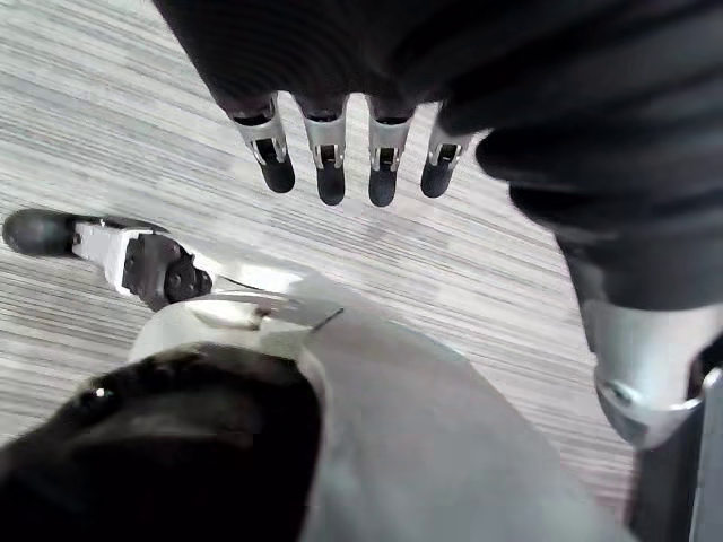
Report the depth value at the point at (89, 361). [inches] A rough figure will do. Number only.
21
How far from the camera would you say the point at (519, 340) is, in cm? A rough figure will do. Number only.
72
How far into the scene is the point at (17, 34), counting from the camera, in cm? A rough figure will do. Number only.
49
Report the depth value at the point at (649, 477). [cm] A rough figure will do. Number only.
77
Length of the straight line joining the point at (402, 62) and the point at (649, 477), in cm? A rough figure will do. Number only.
106
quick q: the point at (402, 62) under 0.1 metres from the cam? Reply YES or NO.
YES
